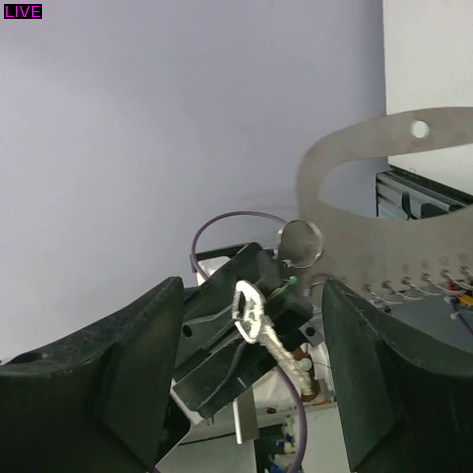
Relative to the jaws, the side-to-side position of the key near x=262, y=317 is 0.004 m right.
